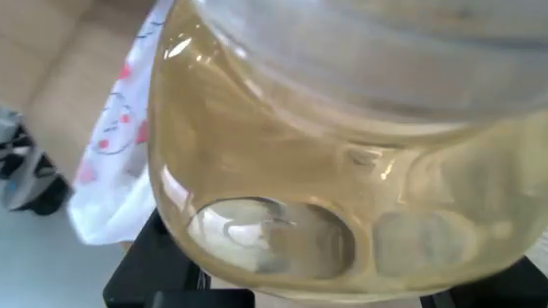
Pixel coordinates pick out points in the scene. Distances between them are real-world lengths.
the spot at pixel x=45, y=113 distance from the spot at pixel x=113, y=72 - 8.2 in
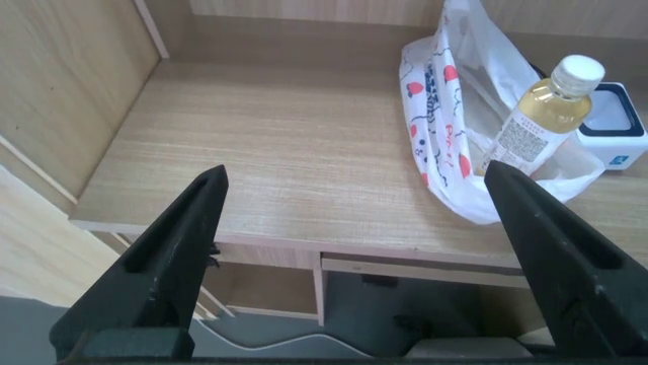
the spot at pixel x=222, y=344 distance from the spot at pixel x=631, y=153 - 40.9 in
